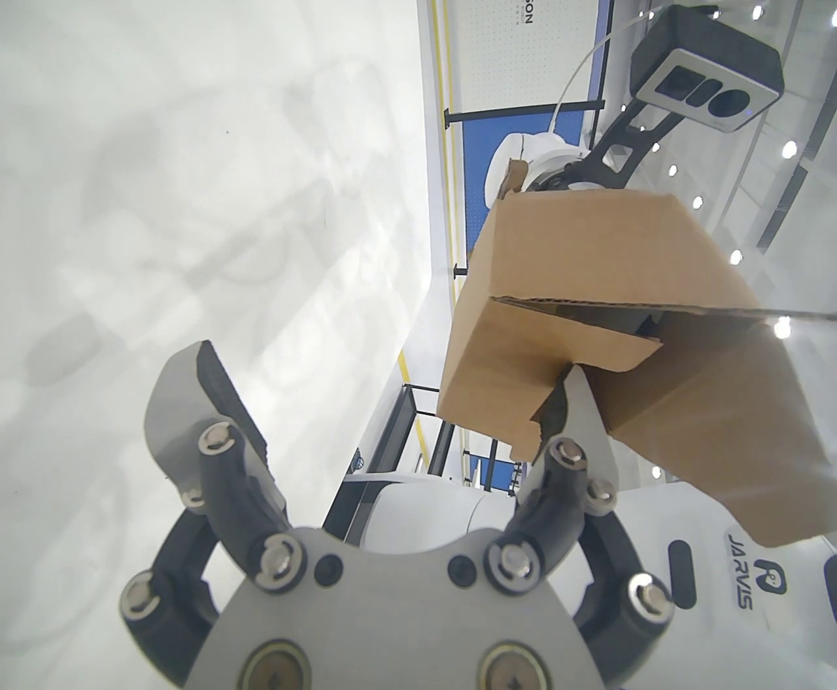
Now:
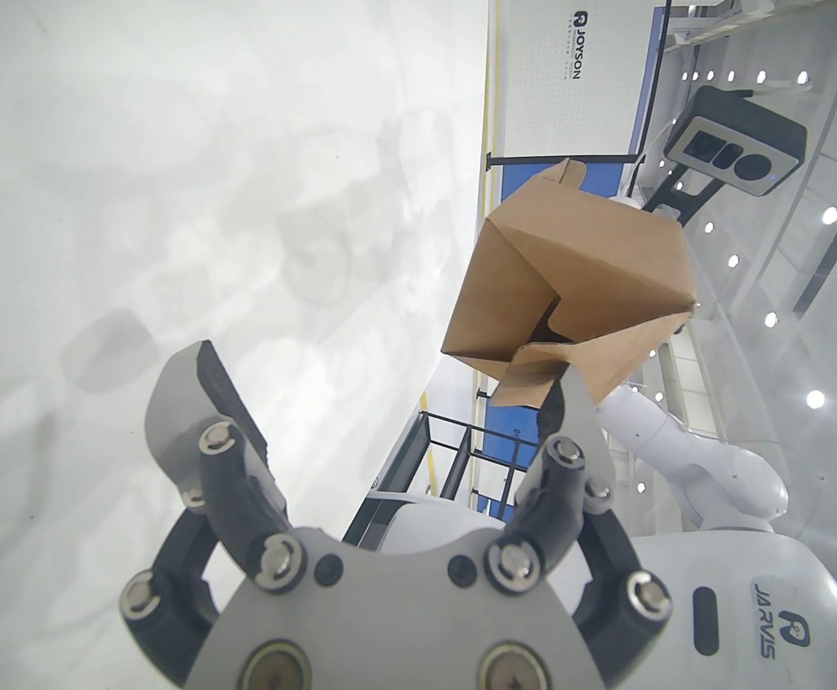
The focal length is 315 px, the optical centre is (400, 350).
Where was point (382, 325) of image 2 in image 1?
[328, 315]
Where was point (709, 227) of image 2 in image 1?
[672, 170]
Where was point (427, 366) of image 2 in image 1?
[392, 342]
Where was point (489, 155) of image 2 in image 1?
[446, 112]
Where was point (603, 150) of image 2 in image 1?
[563, 98]
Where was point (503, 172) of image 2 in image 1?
[462, 128]
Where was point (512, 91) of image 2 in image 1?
[464, 41]
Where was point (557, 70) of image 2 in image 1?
[508, 15]
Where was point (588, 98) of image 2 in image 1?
[543, 43]
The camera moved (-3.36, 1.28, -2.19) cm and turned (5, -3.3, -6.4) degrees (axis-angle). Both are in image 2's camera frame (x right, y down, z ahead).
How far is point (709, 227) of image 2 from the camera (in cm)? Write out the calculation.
In image 1: (672, 170)
Lens distortion: too large to triangulate
Estimated depth: about 498.8 cm
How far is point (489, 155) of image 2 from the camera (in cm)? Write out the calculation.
In image 1: (446, 112)
Lens distortion: small
With the camera's turn undone = (446, 112) rotated by (-5, 3.3, 6.4) degrees = (485, 157)
Disparity in x = 485 - 489 = -4 px, too small to triangulate
Estimated depth: about 260.6 cm
